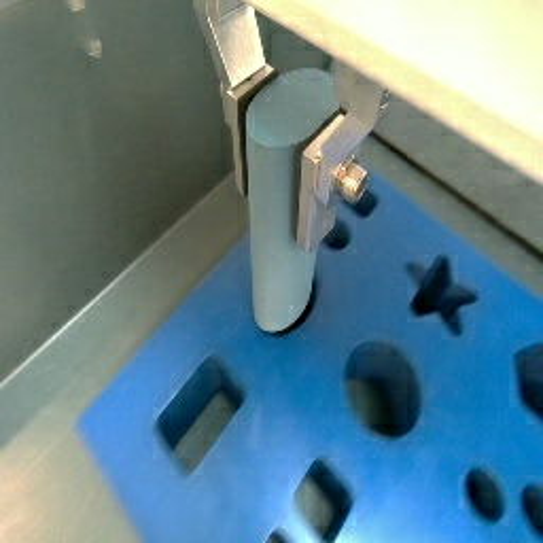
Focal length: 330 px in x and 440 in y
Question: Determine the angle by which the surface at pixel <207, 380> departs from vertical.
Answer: around 2 deg

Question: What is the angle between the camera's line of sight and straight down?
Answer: around 34 deg

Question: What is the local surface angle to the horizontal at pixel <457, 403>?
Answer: around 1 deg

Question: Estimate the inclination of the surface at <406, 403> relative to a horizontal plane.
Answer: around 89 deg

